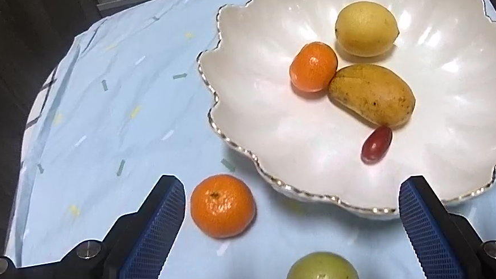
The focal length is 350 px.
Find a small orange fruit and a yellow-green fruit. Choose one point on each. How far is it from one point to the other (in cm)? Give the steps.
Small orange fruit: pixel (221, 204), depth ≈ 22.9 cm
Yellow-green fruit: pixel (366, 30), depth ≈ 30.9 cm
Difference across the image ≈ 17.7 cm
Depth difference = 30.9 - 22.9 = 8.0 cm
Straight-line distance = √(difference across the image² + depth difference²) = √(17.7² + 8.0²) = 19.4 cm
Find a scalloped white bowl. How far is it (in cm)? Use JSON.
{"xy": [457, 58], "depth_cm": 32.7}
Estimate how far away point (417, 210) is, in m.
0.097
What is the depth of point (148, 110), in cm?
32.4
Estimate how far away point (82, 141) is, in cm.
29.8
